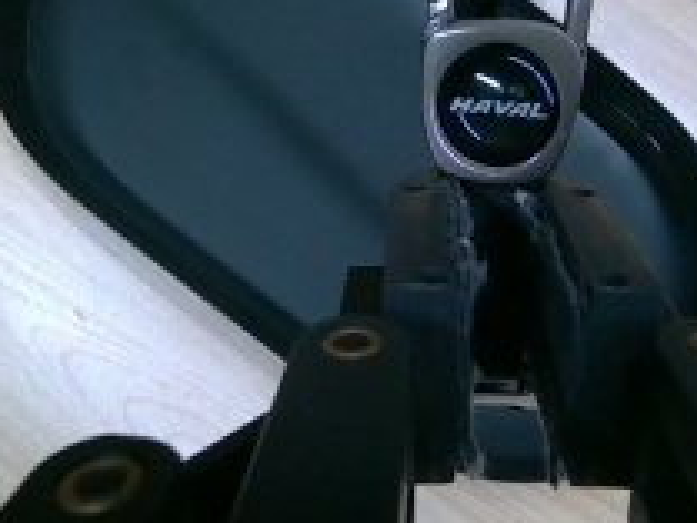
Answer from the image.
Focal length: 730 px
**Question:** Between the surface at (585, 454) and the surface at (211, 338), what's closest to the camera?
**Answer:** the surface at (585, 454)

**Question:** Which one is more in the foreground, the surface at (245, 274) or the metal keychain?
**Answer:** the metal keychain

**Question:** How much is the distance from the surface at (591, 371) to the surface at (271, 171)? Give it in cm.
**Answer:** 22.5 centimetres

